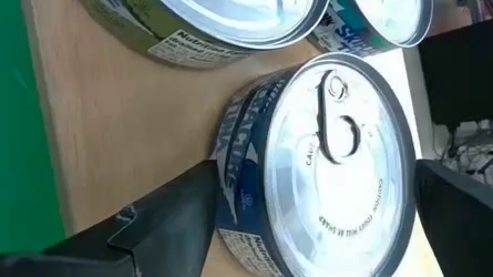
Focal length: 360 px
**Is the silver tuna can seen at (377,18) leftward or rightward of the gripper?**
Right

**wrist camera vertical offset from the gripper's centerline to the silver tuna can seen at (377,18)
Report lengths in centimetres. Roughly is fine.**
Up 4 centimeters

**tcp to the silver lid seen at (335,174) along the approach axis, how far
Report lengths in centimetres. Roughly is fine.**
1 centimeter

